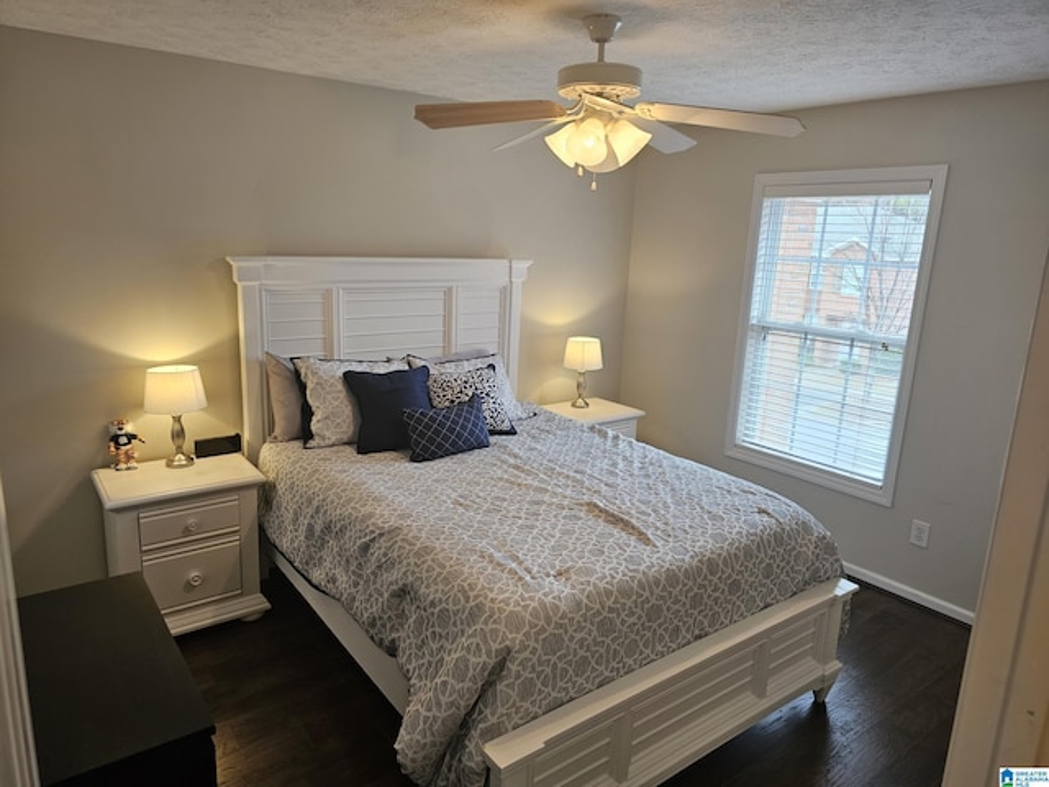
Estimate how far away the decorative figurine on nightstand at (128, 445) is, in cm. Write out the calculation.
Endpoints: (123, 420), (123, 470)
True span: about 21.7 cm
Span in pixels = 470 - 420 = 50 px
Focal length: about 700 px
Depth = focal length * true span / span in pixels = 700 * 21.7 / 50 = 303.8 cm
